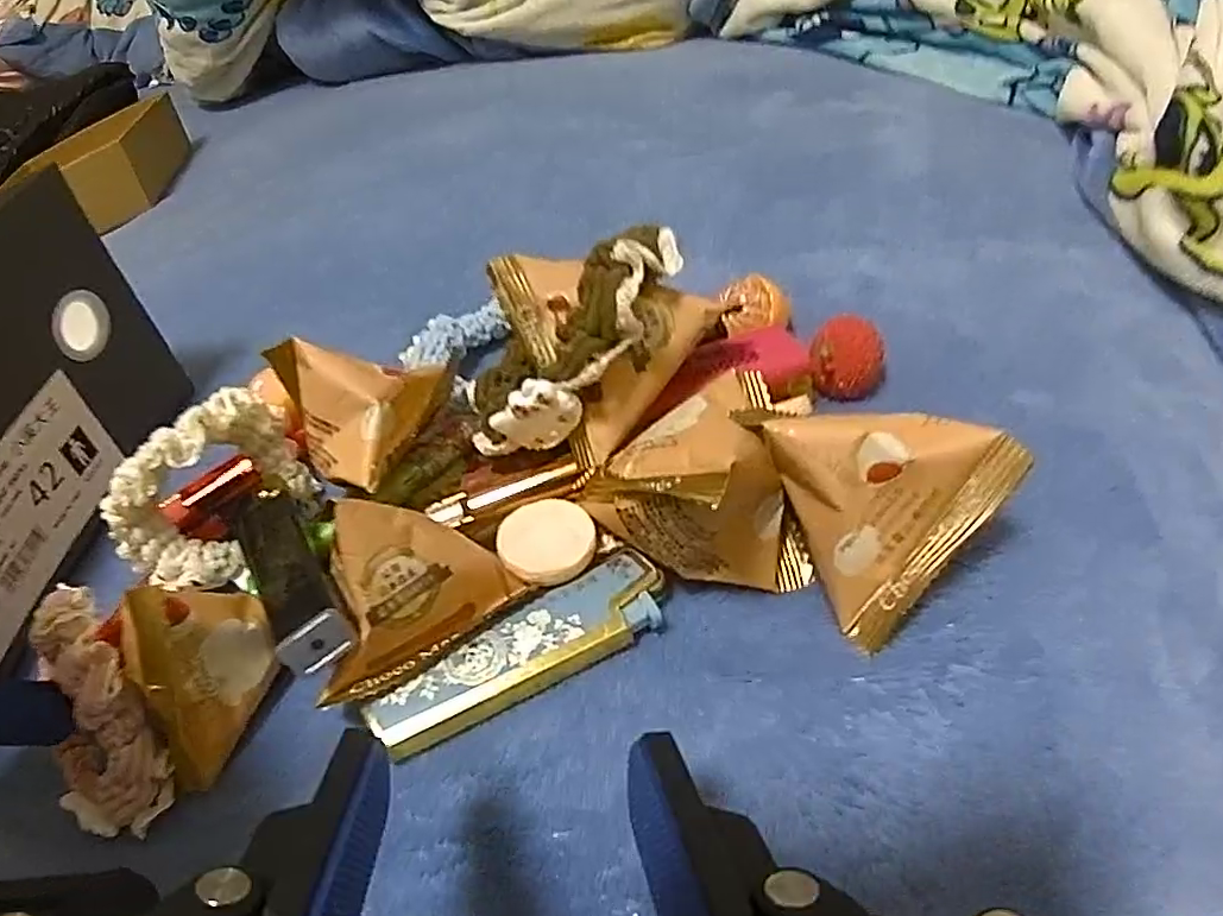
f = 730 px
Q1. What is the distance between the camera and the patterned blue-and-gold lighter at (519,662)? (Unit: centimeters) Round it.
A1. Roughly 17 centimeters

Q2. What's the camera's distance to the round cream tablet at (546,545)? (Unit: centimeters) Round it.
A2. Roughly 18 centimeters

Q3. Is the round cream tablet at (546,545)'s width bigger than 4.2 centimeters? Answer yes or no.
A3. No

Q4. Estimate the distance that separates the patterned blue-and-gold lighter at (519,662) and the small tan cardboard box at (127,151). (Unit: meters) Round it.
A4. Roughly 0.61 meters

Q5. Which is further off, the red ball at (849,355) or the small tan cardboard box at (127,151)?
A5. The small tan cardboard box

